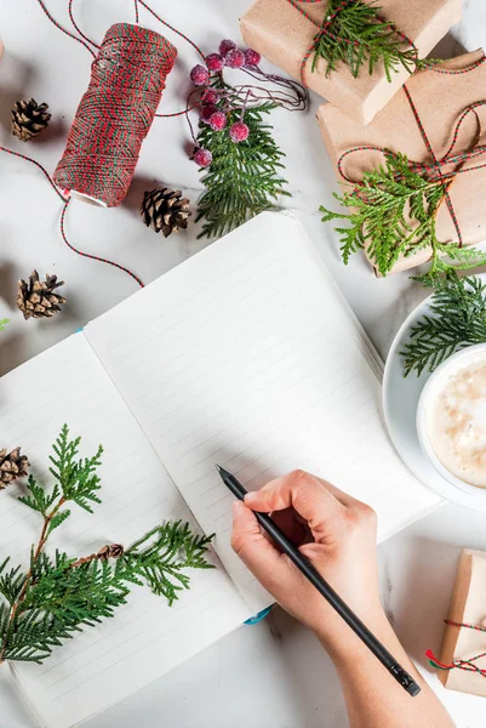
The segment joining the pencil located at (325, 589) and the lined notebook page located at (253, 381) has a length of one hundred thirty-nine millimetres.
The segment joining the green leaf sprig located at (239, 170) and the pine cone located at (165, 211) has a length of fifty-five millimetres.
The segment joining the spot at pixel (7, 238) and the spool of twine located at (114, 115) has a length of one hundred fifteen millimetres.
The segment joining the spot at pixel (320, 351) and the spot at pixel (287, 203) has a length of one hundred five millimetres.
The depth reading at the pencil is five hundred fifty millimetres.
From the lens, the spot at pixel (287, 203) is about six hundred forty-three millimetres away.
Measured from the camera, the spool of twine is five hundred ninety-nine millimetres away.
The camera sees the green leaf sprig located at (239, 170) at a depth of six hundred twenty-two millimetres.
